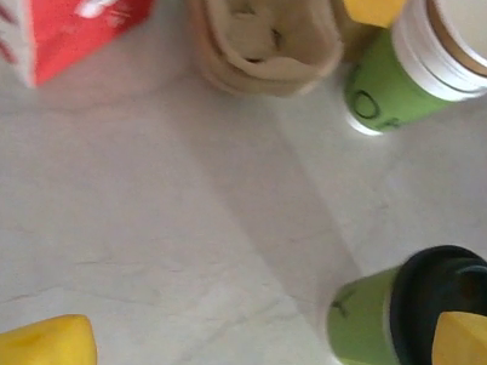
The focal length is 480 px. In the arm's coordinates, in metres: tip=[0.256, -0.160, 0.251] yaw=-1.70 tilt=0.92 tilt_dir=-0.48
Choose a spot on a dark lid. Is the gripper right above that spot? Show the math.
Dark lid: at (445, 279)
Going straight down, the gripper lands at: (105, 352)
Gap right in the image: about 0.145 m
Gap up in the image: about 0.033 m
Image right, in the arm's axes = (cos(yaw), sin(yaw)) = (cos(-1.70), sin(-1.70)) = (-0.129, -0.992)
Image up, in the arm's axes = (-sin(yaw), cos(yaw)) = (0.992, -0.129)
Move = gap right * image right + gap up * image up = 0.145 * (-0.129, -0.992) + 0.033 * (0.992, -0.129) = (0.014, -0.148) m
Target = tip + move = (0.256, -0.160) + (0.014, -0.148) = (0.270, -0.308) m
Distance to move = sqrt(0.014^2 + (-0.148)^2) = 0.149 m
Lined up (within 0.02 m)? 0.149 >= 0.02, so no
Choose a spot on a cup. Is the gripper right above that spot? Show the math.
Cup: at (383, 315)
Going straight down, the gripper lands at: (105, 352)
Gap right in the image: about 0.128 m
Gap up in the image: about 0.018 m
Image right, in the arm's axes = (cos(yaw), sin(yaw)) = (cos(-1.70), sin(-1.70)) = (-0.129, -0.992)
Image up, in the arm's axes = (-sin(yaw), cos(yaw)) = (0.992, -0.129)
Move = gap right * image right + gap up * image up = 0.128 * (-0.129, -0.992) + 0.018 * (0.992, -0.129) = (0.001, -0.129) m
Target = tip + move = (0.256, -0.160) + (0.001, -0.129) = (0.257, -0.289) m
Distance to move = sqrt(0.001^2 + (-0.129)^2) = 0.129 m
Lined up (within 0.02 m)? 0.129 >= 0.02, so no
